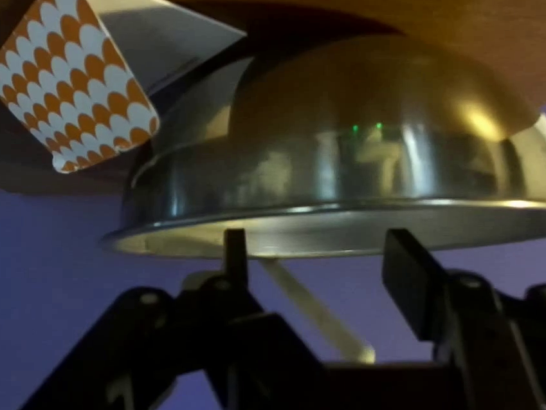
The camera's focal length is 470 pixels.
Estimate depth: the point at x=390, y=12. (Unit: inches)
7.3
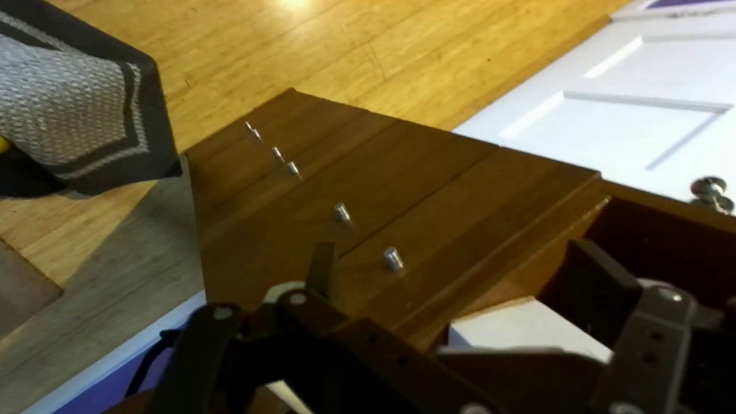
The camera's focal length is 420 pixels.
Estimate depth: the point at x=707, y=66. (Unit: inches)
46.6
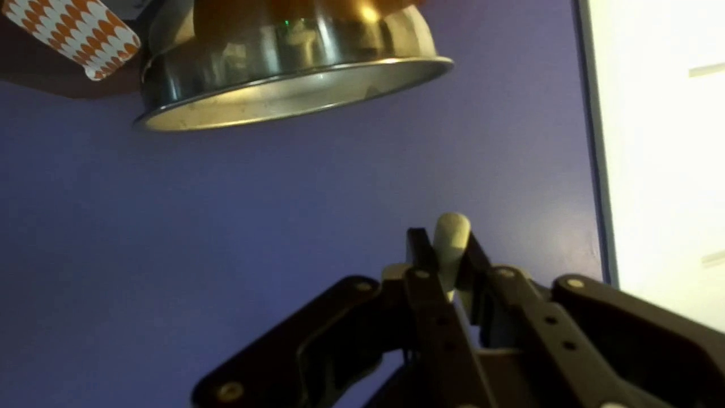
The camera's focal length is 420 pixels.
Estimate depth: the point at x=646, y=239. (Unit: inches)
27.9
